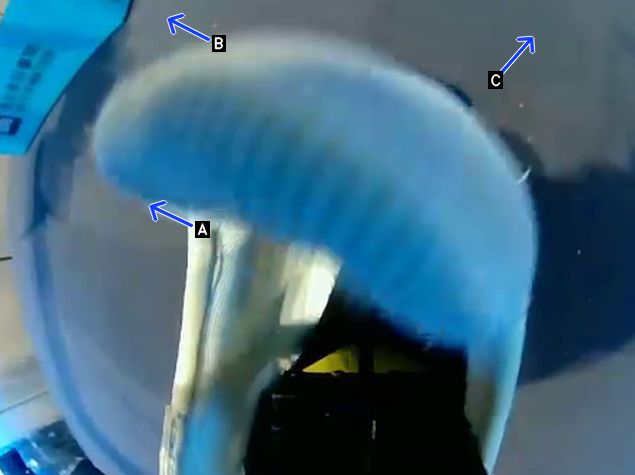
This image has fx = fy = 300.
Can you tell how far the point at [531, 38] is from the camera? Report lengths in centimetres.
9.4
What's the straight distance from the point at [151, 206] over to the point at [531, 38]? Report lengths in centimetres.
24.1
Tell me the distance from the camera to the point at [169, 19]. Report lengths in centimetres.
17.0
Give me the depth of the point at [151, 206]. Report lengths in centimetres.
18.0
